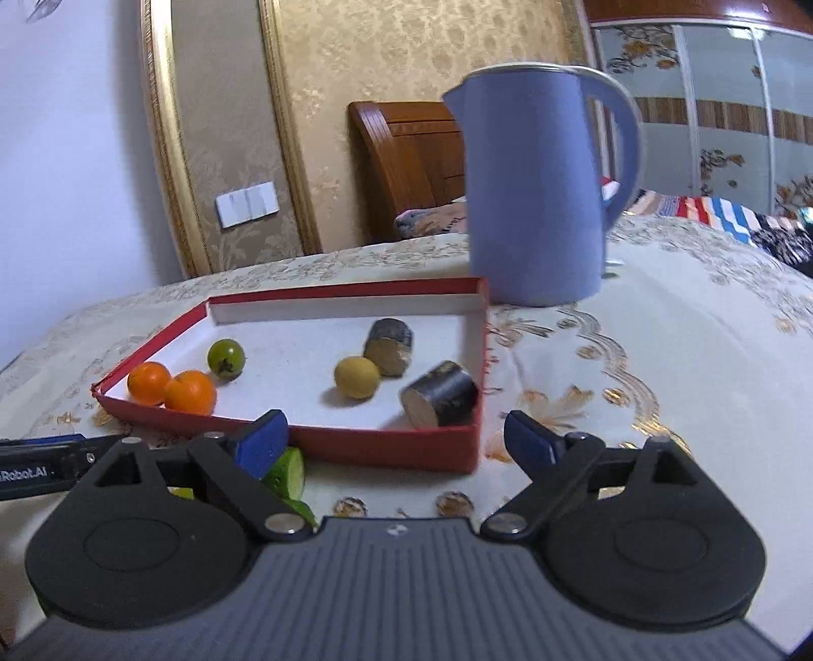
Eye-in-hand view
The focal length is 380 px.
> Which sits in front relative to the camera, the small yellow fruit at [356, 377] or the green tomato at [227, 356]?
The small yellow fruit
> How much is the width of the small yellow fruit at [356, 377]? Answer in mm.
31 millimetres
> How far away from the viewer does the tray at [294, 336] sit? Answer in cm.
36.1 centimetres
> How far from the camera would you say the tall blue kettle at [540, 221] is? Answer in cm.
32.0 centimetres
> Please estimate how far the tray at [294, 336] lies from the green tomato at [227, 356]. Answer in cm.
8.0 centimetres
